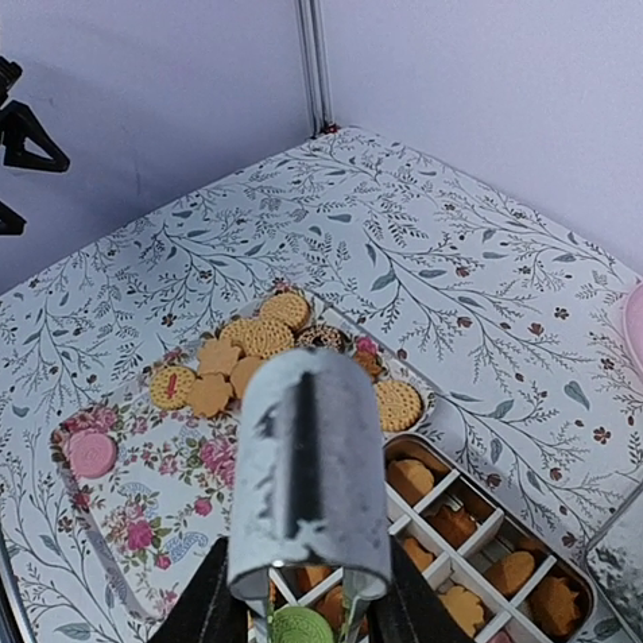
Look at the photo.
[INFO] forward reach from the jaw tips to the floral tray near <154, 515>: 0.169 m
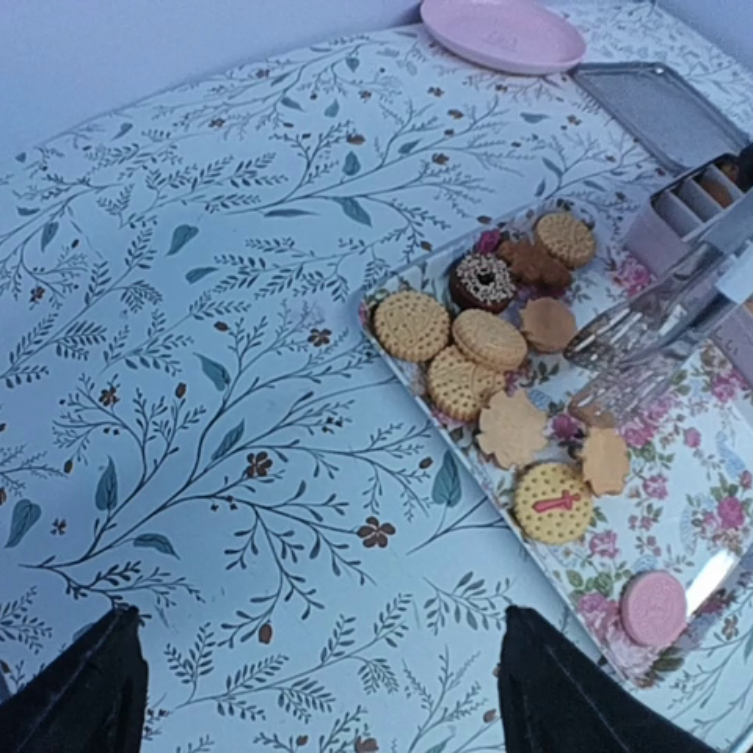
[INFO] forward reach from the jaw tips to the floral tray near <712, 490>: 0.154 m
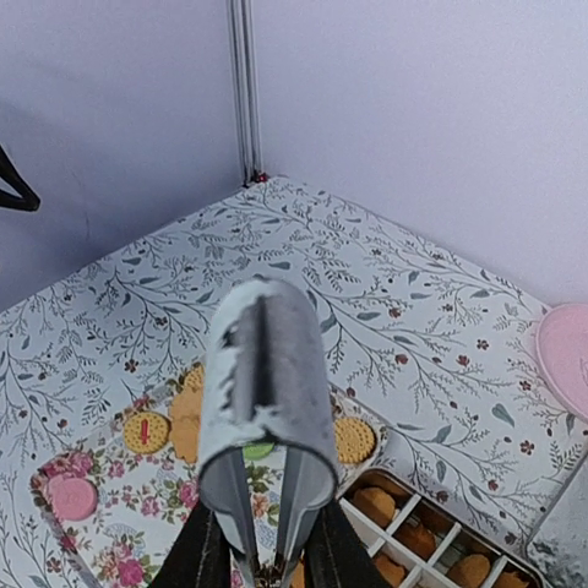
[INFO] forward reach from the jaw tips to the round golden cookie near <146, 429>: 0.228 m
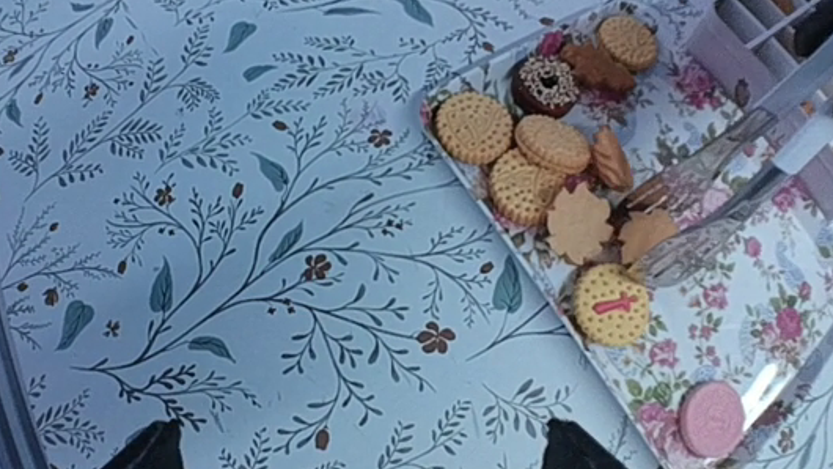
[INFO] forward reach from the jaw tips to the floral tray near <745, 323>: 0.139 m
